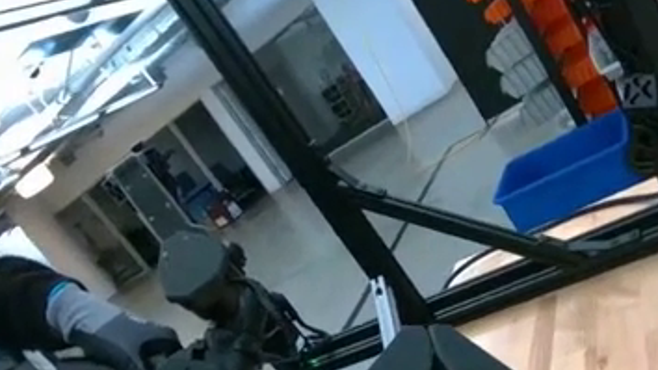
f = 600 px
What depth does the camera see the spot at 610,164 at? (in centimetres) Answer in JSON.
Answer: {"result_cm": 206.5}
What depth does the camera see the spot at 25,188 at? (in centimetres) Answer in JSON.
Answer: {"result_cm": 521.6}
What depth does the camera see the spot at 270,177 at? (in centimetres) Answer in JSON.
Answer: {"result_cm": 541.0}
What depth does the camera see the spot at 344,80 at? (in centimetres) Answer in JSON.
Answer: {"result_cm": 518.6}
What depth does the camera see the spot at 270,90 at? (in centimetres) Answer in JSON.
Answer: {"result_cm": 72.4}
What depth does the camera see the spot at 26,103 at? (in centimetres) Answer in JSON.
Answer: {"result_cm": 509.7}
